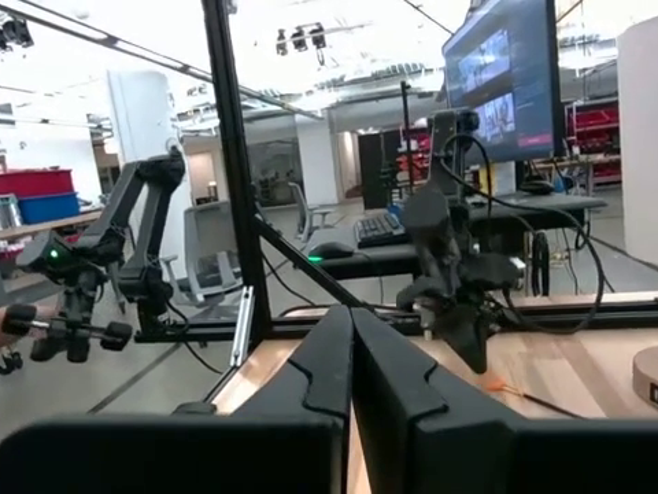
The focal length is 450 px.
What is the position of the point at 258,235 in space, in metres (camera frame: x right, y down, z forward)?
(-0.133, -0.021, 0.830)

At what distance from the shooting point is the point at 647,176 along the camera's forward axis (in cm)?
46.9

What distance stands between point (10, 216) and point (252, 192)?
2.85 metres

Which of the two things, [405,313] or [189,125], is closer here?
[405,313]

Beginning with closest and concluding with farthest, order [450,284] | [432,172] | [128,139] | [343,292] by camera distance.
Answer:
1. [450,284]
2. [432,172]
3. [343,292]
4. [128,139]

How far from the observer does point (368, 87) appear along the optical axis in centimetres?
511.9

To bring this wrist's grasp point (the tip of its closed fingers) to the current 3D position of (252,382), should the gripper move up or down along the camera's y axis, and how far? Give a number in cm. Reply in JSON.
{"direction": "down", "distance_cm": 19.0}

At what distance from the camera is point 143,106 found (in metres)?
3.67

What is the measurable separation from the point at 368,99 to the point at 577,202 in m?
4.24

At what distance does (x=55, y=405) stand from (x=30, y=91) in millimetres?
3564

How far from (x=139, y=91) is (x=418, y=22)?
10.014 ft

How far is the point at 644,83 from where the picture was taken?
455 mm

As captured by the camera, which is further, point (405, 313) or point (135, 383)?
point (135, 383)

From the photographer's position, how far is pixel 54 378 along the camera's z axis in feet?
9.33

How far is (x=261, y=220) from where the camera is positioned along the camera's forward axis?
0.83 meters

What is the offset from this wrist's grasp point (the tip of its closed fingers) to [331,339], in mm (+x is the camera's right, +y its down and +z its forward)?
(-5, -2, -25)

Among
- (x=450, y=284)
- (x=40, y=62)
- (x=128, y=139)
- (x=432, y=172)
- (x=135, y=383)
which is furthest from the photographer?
(x=40, y=62)

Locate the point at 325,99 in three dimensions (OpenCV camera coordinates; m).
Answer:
(-0.045, -1.687, 5.121)

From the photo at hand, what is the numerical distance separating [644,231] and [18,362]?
12.389 feet

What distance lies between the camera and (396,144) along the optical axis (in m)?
4.84

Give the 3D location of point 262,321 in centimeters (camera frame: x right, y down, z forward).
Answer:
(-12.8, 14.4, 85.2)

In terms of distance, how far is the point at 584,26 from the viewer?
173.99 inches

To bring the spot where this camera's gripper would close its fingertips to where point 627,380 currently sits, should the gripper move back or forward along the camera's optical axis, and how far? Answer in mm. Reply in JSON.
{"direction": "forward", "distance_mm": 465}

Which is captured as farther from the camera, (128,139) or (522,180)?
(128,139)

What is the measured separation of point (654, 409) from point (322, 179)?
482.4 cm

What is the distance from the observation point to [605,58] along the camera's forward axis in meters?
4.51

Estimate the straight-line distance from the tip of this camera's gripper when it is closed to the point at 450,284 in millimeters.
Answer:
485
